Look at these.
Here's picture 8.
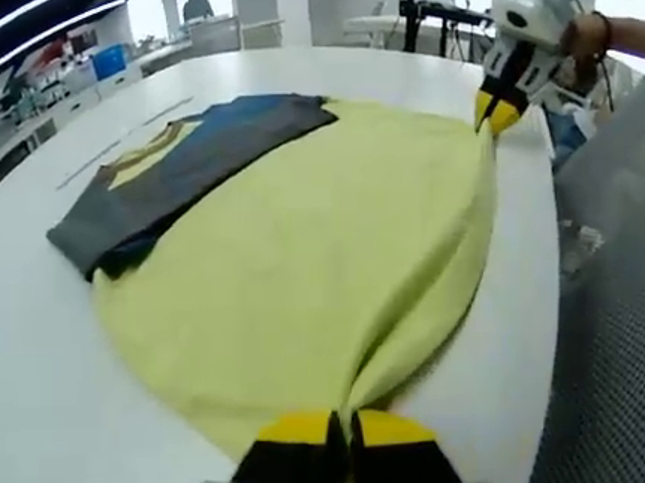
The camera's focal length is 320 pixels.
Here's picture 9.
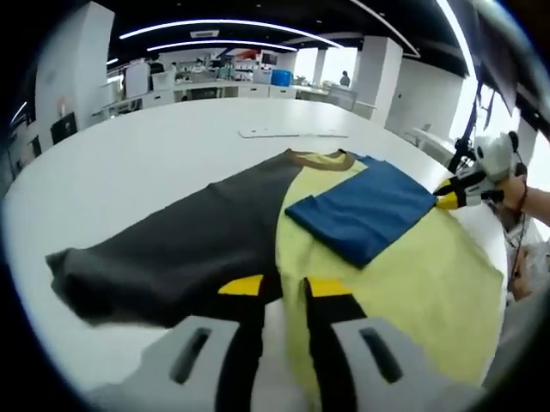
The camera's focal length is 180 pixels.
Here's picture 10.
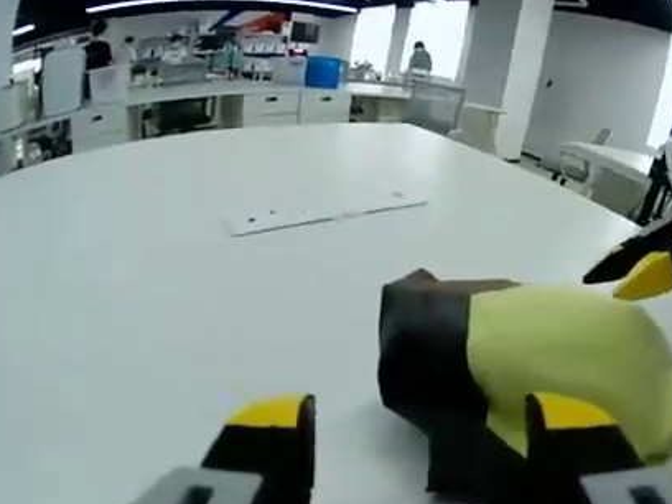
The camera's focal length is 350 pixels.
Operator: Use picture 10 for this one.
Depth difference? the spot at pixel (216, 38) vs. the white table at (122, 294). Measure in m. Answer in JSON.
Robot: {"answer_m": 4.532}
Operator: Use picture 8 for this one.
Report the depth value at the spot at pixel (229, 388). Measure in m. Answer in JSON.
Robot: {"answer_m": 0.125}
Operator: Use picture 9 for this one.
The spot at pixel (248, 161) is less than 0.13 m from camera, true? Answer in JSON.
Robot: {"answer": false}
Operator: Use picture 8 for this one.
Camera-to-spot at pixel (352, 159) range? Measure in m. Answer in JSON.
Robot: {"answer_m": 0.264}
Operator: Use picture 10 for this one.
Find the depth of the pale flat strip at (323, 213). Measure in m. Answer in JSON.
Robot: {"answer_m": 0.451}
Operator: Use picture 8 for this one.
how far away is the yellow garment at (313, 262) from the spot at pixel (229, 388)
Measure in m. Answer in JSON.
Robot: {"answer_m": 0.083}
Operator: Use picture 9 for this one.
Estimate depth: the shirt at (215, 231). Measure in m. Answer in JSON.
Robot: {"answer_m": 0.152}
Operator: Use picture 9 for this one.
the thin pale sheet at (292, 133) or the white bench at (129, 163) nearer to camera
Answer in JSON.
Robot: {"answer": "white bench"}
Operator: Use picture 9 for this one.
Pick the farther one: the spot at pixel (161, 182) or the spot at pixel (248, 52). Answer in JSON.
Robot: {"answer": "spot at pixel (248, 52)"}
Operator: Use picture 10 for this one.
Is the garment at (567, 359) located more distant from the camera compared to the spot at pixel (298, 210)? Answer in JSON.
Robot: {"answer": false}
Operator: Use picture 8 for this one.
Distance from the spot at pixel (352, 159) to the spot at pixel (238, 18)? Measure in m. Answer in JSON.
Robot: {"answer_m": 2.711}
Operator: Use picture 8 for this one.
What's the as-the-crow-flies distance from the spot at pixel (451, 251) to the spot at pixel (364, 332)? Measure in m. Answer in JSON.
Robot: {"answer_m": 0.073}
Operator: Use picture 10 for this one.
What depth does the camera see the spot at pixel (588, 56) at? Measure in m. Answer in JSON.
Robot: {"answer_m": 3.248}
